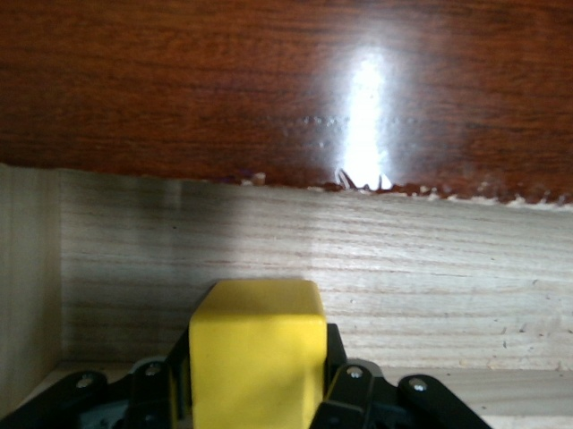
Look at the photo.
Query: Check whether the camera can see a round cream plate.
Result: No
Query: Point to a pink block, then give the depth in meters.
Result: Not visible
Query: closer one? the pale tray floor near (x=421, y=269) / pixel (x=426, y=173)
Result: pixel (x=426, y=173)
